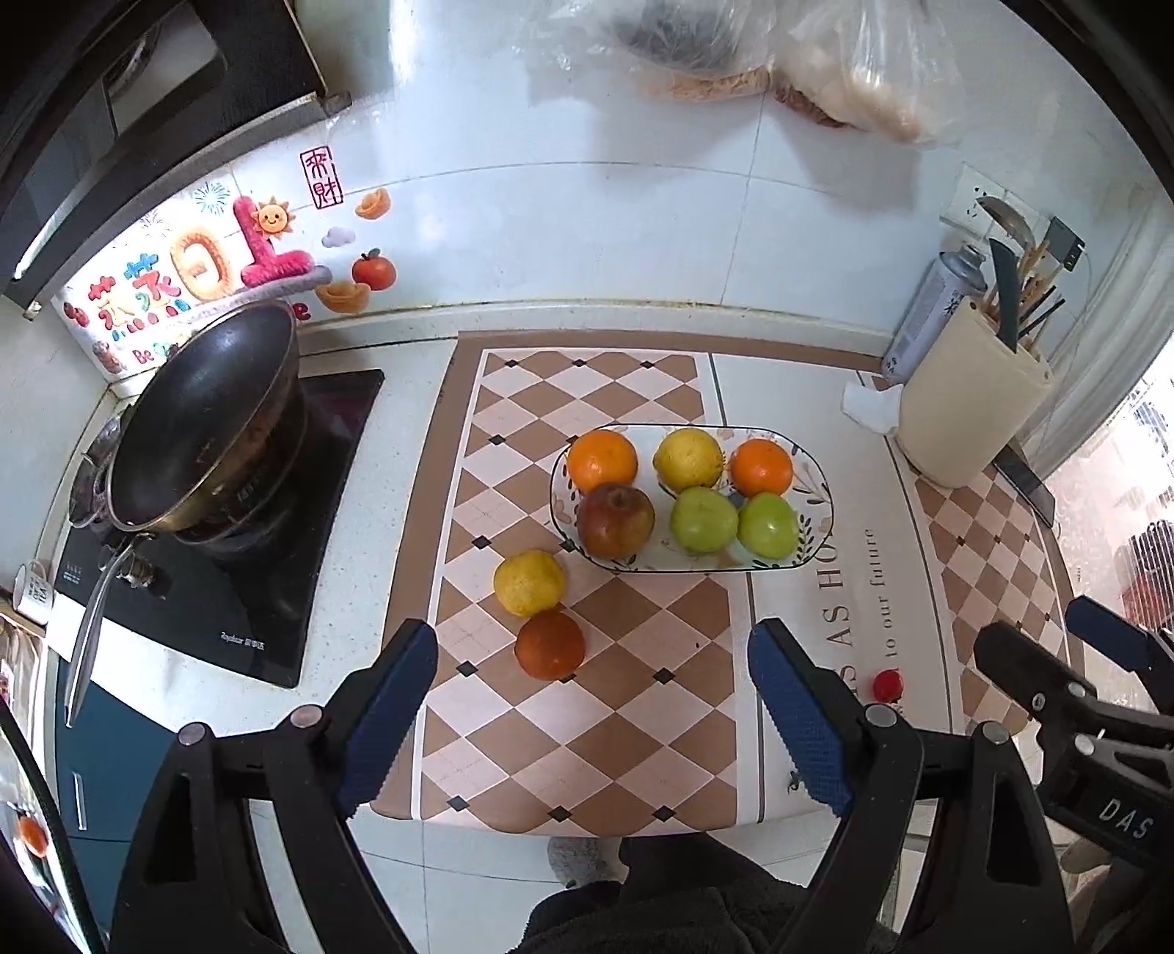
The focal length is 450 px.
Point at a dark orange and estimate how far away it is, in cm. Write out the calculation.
Pixel: (549, 644)
Endpoints: (525, 622), (575, 671)
Size in pixels = √((575 − 525)² + (671 − 622)²) = 70 px
Physical size ≈ 5.4 cm
Depth = focal length × physical size / size in pixels = 450 × 5.4 / 70 = 34.7 cm
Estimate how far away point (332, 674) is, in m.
0.348
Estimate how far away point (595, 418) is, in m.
0.494
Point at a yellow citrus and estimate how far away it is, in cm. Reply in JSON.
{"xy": [529, 583], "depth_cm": 34.6}
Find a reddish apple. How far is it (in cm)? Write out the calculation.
Pixel: (614, 519)
Endpoints: (576, 517), (654, 527)
Size in pixels = √((654 − 576)² + (527 − 517)²) = 79 px
Physical size ≈ 6.5 cm
Depth = focal length × physical size / size in pixels = 450 × 6.5 / 79 = 37.0 cm
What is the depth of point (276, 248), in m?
0.414
